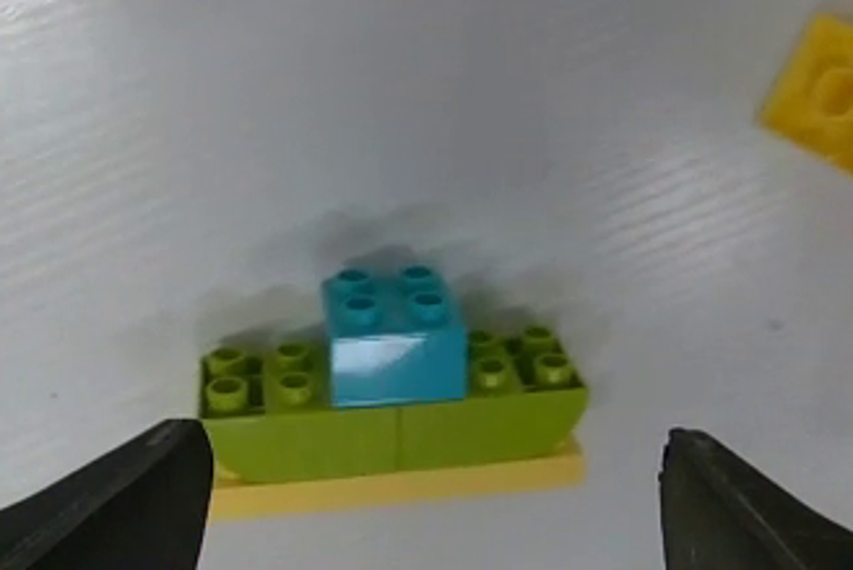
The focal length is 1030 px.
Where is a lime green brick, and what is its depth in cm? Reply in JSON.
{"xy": [269, 417], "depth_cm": 24.0}
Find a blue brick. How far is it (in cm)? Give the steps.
Position in the image: (396, 326)
Edge pixels: (331, 339), (466, 331)
Size in pixels = √((466 - 331)² + (339 - 331)²) = 135 px
True size ≈ 3.1 cm
Distance = focal length · true size / size in pixels = 1030 · 3.1 / 135 = 23.7 cm
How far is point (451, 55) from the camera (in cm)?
24.0
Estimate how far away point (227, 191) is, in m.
0.244
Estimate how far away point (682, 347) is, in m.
0.290
